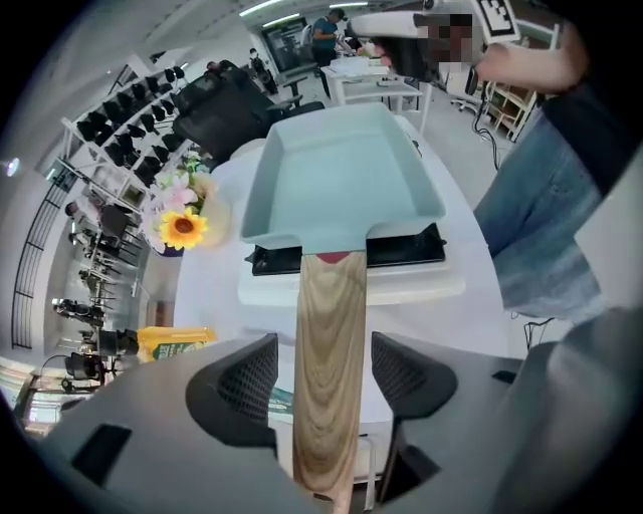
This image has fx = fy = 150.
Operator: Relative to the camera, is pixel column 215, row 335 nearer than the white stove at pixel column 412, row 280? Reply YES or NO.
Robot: NO
